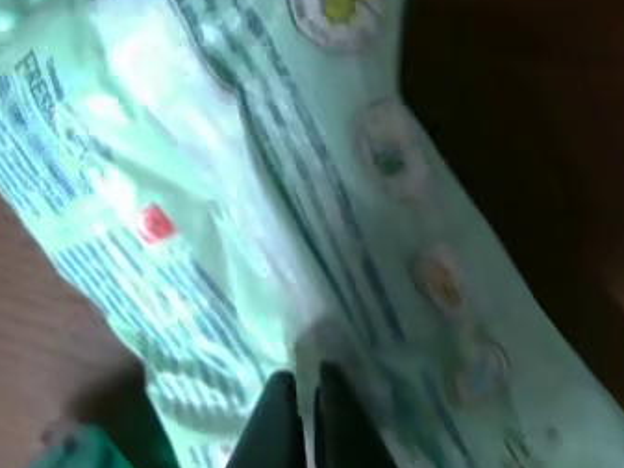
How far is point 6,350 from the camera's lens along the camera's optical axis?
13.7 centimetres

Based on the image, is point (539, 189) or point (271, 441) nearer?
point (271, 441)

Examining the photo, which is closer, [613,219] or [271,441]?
[271,441]

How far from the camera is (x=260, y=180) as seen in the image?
8.5cm

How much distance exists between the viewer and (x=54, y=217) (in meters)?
0.10

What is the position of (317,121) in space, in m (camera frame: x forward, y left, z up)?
(0.083, -0.001, 0.016)

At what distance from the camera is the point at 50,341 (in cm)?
13.3

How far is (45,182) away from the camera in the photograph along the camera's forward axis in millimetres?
96

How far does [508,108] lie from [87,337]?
9.7 centimetres

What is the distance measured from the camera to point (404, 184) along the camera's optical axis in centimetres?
8.5

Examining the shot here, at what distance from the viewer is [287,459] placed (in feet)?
0.23

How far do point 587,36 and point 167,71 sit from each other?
2.55 inches

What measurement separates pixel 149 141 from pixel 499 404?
65 mm

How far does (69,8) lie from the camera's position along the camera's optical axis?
8.7 cm

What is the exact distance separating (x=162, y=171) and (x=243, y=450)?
0.140 ft

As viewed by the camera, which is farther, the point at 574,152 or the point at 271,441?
the point at 574,152

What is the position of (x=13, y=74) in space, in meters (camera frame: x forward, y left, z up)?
(0.090, 0.047, 0.025)

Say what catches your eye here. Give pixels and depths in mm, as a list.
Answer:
- packet [262, 184]: 85 mm
